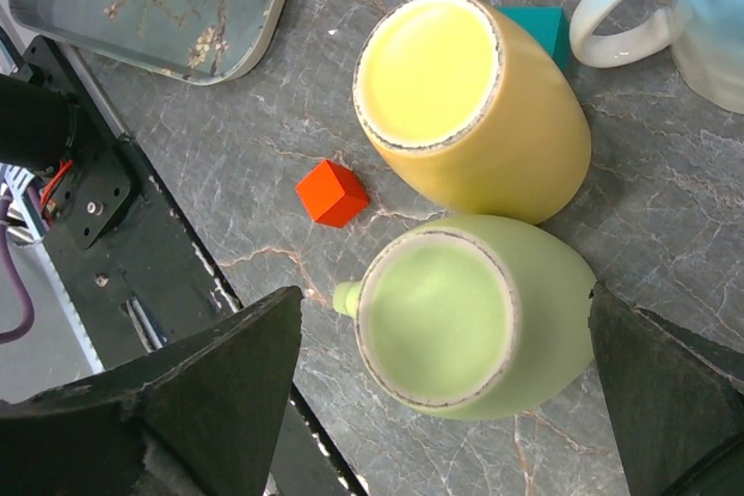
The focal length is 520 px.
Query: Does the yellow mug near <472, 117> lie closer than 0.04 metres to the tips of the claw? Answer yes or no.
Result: no
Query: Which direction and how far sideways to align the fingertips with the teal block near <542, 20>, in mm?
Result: 45 millimetres right
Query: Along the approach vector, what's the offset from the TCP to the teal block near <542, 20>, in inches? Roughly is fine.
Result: about 6 inches
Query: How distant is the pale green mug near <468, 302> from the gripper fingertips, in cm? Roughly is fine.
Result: about 1 centimetre
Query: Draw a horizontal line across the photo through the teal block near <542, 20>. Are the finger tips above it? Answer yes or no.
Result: no
